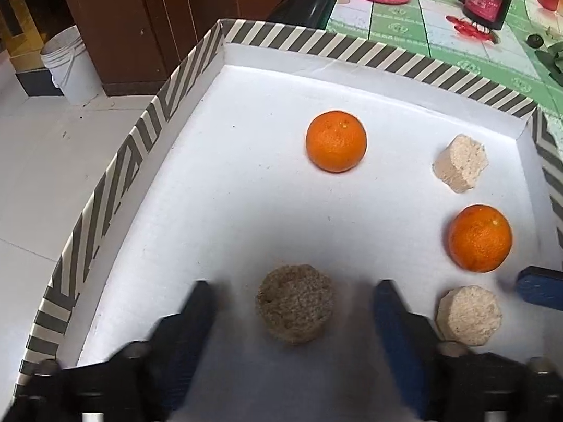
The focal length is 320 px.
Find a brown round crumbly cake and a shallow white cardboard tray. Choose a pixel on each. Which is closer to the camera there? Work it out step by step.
Brown round crumbly cake: pixel (295, 310), depth ≈ 10.9 cm
Shallow white cardboard tray: pixel (257, 33), depth ≈ 18.1 cm
Compare the depths: 10.9 < 18.1
Answer: brown round crumbly cake
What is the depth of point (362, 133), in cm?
15.3
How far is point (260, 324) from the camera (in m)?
0.123
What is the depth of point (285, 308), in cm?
10.9
